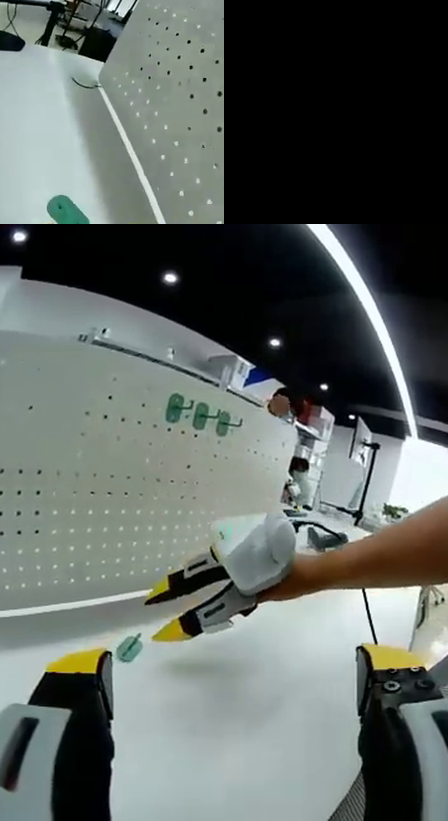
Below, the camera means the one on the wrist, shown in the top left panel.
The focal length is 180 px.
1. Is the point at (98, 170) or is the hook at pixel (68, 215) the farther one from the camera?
The point at (98, 170) is further.
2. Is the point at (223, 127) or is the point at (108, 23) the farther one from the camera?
The point at (108, 23) is further.
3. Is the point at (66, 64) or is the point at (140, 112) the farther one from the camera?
The point at (66, 64) is further.
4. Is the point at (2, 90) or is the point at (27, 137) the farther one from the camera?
The point at (2, 90) is further.
